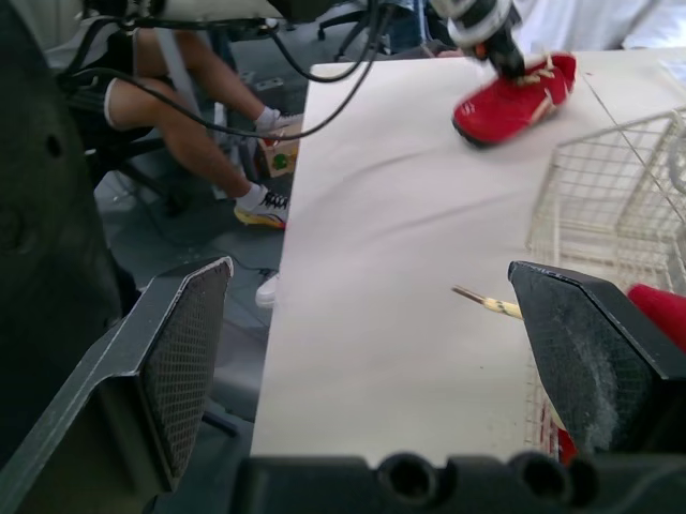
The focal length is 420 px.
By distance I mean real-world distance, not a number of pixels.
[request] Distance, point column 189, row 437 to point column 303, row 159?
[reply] 43.2 centimeters
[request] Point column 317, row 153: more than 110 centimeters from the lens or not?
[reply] no
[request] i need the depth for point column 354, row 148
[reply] 48.7 centimeters
